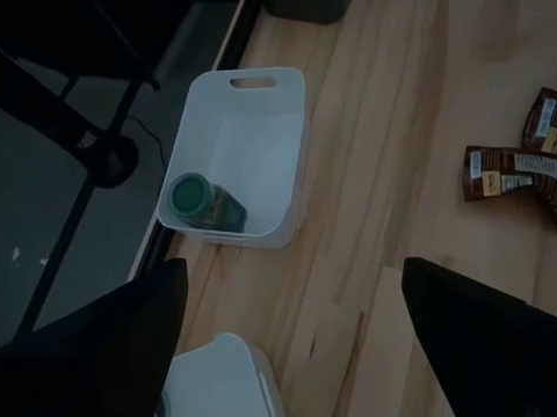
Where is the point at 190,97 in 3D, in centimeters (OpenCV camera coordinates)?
(-10.2, -12.9, 43.3)

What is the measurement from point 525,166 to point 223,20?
169.6cm

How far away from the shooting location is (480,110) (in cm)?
42.6

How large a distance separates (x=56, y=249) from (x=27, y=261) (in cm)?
14.9

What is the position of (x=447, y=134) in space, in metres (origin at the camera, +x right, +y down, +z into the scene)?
(0.189, -0.082, 0.426)

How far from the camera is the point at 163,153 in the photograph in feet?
5.17

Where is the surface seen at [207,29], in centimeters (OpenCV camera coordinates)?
(-33.7, -84.6, 176.2)

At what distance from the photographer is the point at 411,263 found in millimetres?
104

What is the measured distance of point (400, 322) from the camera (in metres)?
0.37

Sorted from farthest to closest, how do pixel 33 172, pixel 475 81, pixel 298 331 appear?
1. pixel 33 172
2. pixel 475 81
3. pixel 298 331

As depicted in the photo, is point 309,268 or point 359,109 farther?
point 359,109

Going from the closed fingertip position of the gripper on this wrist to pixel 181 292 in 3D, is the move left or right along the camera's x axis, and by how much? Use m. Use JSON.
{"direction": "left", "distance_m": 0.032}

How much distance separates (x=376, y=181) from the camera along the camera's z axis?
42.6 centimetres

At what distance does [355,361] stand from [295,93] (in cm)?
29.9

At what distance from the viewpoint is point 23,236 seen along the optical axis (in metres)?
1.61

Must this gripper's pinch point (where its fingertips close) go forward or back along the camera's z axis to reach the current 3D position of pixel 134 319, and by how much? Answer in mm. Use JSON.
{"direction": "back", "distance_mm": 41}

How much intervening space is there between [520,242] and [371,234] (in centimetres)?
14.0

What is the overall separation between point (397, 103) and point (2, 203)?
191.6 centimetres

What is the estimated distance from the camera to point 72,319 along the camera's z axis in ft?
0.22

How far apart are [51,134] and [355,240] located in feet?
4.34

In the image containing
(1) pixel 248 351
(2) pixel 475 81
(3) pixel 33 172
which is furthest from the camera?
(3) pixel 33 172

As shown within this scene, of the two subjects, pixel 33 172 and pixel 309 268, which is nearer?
pixel 309 268

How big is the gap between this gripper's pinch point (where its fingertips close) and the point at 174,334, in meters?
0.04

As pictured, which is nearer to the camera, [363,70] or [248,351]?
[248,351]

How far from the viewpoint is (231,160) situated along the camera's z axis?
1.574 feet

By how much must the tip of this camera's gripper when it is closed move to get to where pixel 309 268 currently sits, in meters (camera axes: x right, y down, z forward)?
(0.027, 0.045, 0.300)

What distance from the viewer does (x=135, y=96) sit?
1.73 metres
